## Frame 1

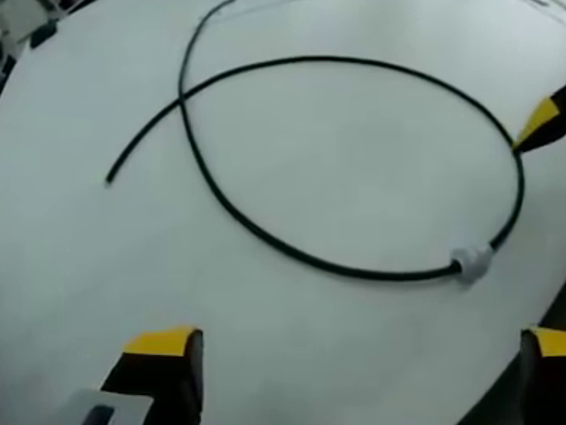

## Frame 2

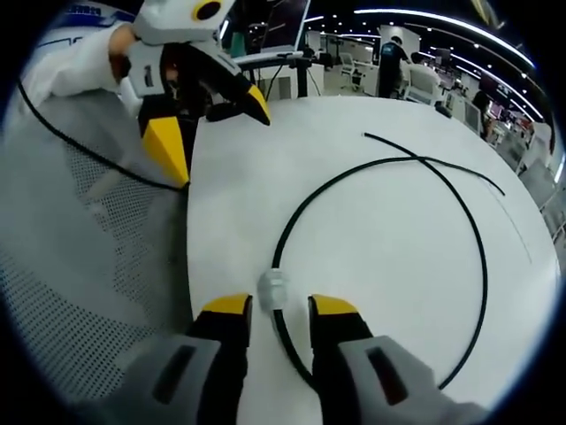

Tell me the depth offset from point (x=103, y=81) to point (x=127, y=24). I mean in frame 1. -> 4.7 inches
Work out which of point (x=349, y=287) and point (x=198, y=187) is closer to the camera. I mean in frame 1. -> point (x=349, y=287)
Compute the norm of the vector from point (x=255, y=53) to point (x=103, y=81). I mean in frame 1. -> 9.2 inches
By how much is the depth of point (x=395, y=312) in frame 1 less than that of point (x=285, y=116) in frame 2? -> 7.6 inches
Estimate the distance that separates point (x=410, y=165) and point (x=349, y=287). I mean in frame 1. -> 4.8 inches
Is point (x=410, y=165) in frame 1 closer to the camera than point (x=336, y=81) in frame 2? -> yes
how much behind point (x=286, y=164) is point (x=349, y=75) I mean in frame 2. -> 111.4 inches
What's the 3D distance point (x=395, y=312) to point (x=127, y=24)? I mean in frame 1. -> 26.2 inches
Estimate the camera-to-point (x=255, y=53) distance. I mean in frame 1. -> 14.5 inches
